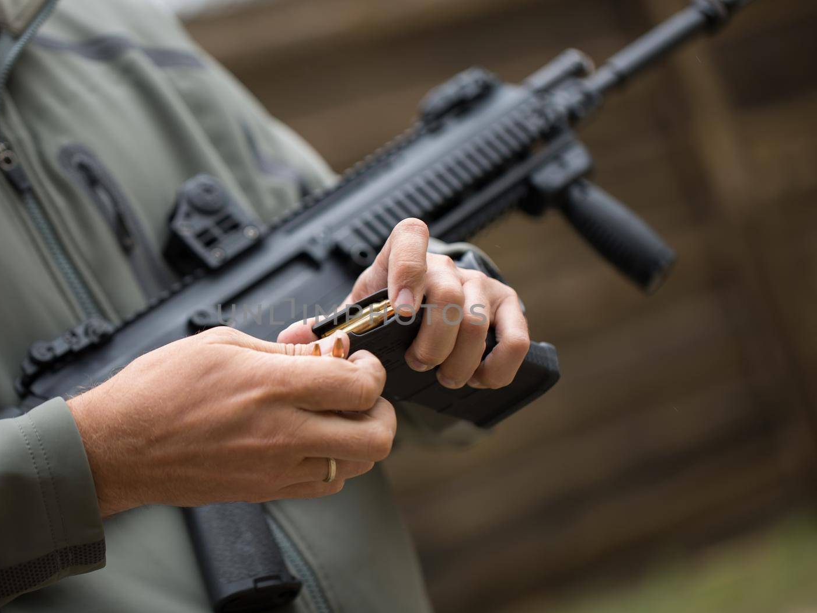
For this image, determine the depth of the gold brass casing at (367, 319). -> Roughly 24.1 in.
